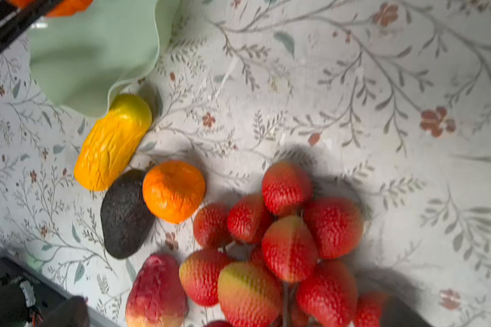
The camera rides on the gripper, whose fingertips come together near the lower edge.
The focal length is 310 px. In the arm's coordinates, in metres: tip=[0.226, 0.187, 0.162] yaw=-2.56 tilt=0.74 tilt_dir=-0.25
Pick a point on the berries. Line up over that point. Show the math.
Berries: at (287, 246)
Spot straight below the gripper: (331, 232)
Error right in the image ≈ -0.020 m
Error up in the image ≈ -0.005 m
Image right, in the arm's axes = (cos(yaw), sin(yaw)) = (cos(-2.56), sin(-2.56)) = (-0.836, -0.549)
Image up, in the arm's axes = (-sin(yaw), cos(yaw)) = (0.549, -0.836)
Move = error right × image right + error up × image up = -0.020 × (-0.836, -0.549) + (-0.005) × (0.549, -0.836) = (0.014, 0.015) m
Target = tip + move = (0.226, 0.187) + (0.014, 0.015) = (0.240, 0.202) m
Length of the move = √(0.014² + 0.015²) = 0.021 m
Lined up before the move (within 0.02 m)? 0.021 ≥ 0.02, so no
